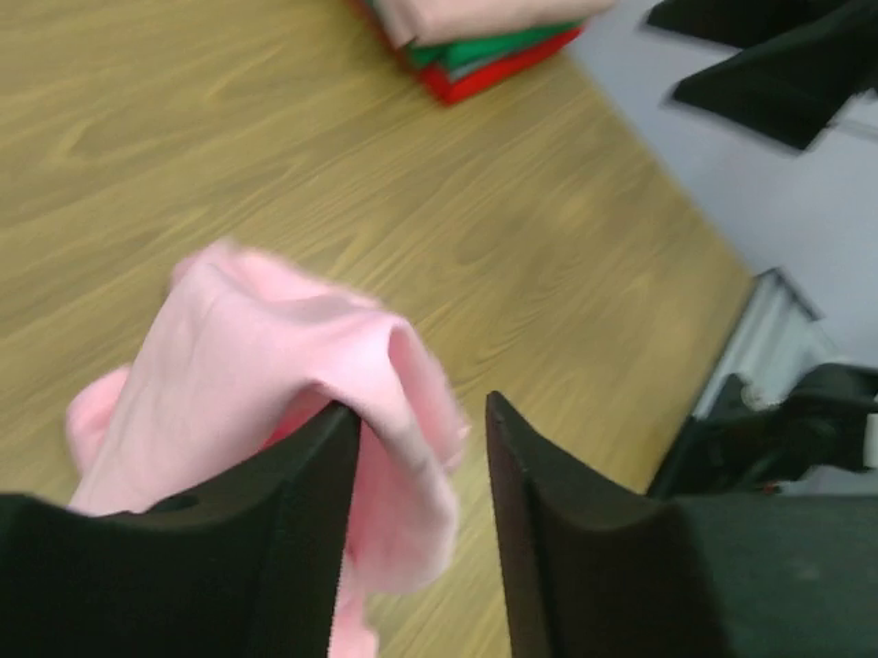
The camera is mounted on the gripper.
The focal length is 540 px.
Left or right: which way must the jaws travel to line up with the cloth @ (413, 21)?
The answer is left.
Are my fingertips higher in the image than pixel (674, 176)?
No.
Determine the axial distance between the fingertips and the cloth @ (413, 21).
Estimated 401 mm.
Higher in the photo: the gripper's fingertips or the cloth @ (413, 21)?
The cloth @ (413, 21) is higher in the photo.
